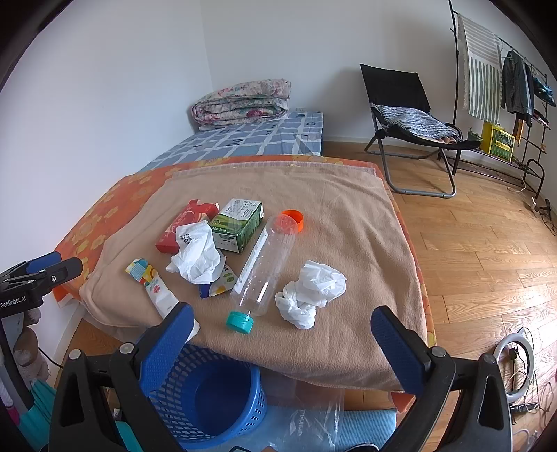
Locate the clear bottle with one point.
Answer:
[266,263]

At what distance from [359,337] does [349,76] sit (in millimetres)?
1956

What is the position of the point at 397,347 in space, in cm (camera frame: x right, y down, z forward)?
(5.3, 4.8, 7.8)

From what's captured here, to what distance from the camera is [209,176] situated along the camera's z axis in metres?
0.60

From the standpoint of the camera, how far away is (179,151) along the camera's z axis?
107.0cm

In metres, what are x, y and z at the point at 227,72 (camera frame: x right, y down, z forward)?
(-0.495, -1.573, 1.477)

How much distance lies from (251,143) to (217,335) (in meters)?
0.93

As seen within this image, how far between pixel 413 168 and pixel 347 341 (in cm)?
156.3

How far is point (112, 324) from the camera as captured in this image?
32.7 cm

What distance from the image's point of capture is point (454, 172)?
1220mm

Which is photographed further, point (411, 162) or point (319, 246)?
point (411, 162)

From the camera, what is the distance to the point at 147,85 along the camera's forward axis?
2.843 ft

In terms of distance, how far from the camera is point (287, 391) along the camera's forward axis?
1.419ft

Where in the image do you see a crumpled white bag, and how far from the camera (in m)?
(310,292), 0.265 m

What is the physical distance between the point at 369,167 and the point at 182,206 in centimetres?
53.5

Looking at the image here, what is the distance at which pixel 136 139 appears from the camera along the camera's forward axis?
0.93 metres

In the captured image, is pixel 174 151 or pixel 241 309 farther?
pixel 174 151

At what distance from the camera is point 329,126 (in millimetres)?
1708

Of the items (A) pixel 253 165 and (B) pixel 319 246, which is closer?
(B) pixel 319 246
